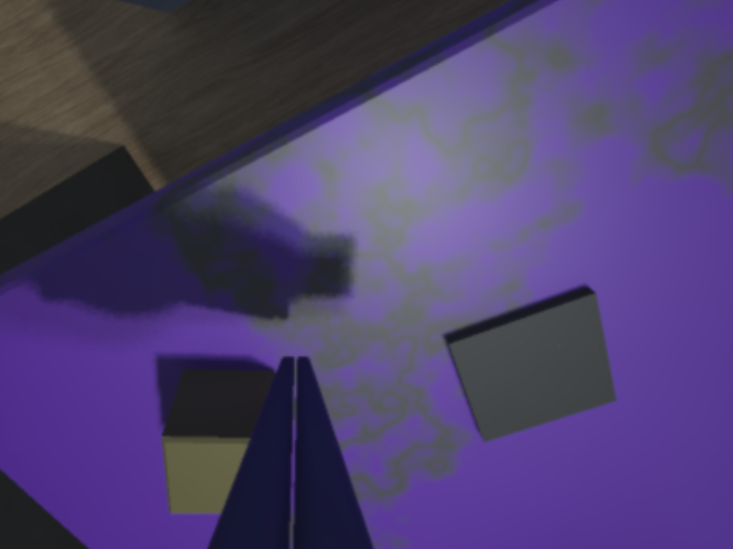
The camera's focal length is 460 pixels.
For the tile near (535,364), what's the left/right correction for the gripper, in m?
I need to move sideways to line up with the tile near (535,364), and the move is 0.08 meters right.
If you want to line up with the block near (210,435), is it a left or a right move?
The side of the gripper that the block near (210,435) is on is the left.
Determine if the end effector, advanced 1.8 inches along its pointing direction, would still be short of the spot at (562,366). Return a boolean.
False
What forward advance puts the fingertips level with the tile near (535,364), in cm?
The along-axis distance from the fingertips to the tile near (535,364) works out to 2 centimeters.
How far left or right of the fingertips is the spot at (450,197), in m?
For the fingers to line up with the spot at (450,197), the hand should shift 0.05 meters right.
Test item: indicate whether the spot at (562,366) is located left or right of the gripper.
To bring the tool in line with the spot at (562,366), nudge it right.
